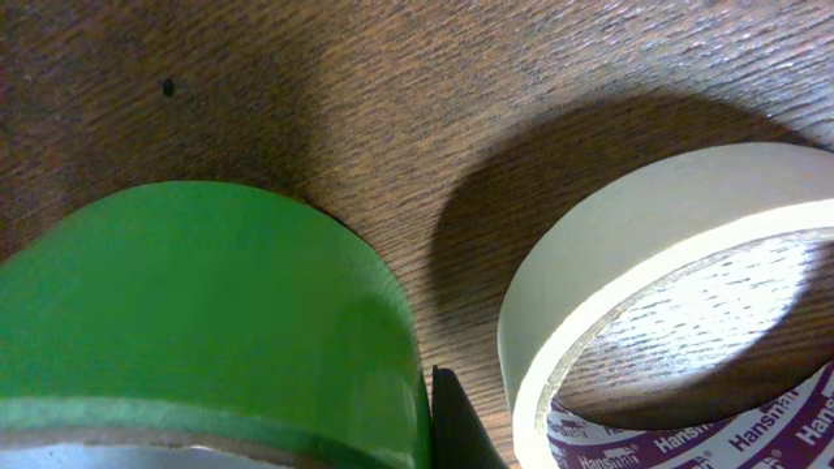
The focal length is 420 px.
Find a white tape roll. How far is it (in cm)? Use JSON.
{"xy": [722, 197], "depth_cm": 6.4}
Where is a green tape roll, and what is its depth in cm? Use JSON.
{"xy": [206, 313], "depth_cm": 5.7}
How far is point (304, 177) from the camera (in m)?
0.087
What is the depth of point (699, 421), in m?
0.117
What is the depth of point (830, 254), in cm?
9.1
